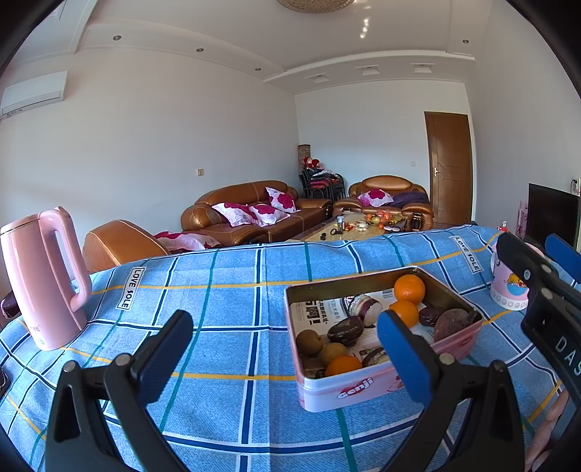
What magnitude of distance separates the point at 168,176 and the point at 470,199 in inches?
189.63

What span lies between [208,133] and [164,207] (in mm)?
1151

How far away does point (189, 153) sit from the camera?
7.735 feet

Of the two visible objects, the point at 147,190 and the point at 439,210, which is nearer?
the point at 147,190

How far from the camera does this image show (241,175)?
10.218 feet

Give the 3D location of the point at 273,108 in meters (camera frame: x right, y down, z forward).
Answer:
(-0.193, -2.590, 3.528)

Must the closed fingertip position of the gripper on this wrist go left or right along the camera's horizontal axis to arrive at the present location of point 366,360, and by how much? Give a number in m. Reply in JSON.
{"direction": "right", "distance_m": 0.073}

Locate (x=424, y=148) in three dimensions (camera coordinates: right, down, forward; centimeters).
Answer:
(254.5, -181.3, 314.2)

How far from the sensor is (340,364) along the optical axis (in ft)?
0.55

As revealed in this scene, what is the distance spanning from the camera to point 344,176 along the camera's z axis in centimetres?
407.4

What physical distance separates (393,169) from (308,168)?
1614 millimetres

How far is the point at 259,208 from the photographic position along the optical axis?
261.3 centimetres

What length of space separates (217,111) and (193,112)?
41.1 centimetres

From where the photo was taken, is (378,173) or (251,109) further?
(378,173)

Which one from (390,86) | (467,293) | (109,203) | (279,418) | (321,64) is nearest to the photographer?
(279,418)

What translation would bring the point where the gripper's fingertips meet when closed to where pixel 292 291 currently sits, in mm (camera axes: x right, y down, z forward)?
(11, 20, 147)

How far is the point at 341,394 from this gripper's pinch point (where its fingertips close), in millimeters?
91

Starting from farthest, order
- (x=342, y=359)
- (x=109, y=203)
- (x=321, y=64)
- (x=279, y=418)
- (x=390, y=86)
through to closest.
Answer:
(x=390, y=86), (x=321, y=64), (x=109, y=203), (x=342, y=359), (x=279, y=418)

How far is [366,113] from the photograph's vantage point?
345.0 cm

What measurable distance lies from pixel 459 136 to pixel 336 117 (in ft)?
8.13

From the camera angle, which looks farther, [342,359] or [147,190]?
[147,190]

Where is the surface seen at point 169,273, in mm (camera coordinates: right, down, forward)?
(-199, 43, 348)

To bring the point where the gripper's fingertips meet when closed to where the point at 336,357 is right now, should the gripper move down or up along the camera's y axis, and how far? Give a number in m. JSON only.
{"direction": "down", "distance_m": 0.066}

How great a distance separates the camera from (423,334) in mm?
210

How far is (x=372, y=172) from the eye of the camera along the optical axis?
12.418 feet

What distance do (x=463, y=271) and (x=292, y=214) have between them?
2677 millimetres

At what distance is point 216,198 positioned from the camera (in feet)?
8.27
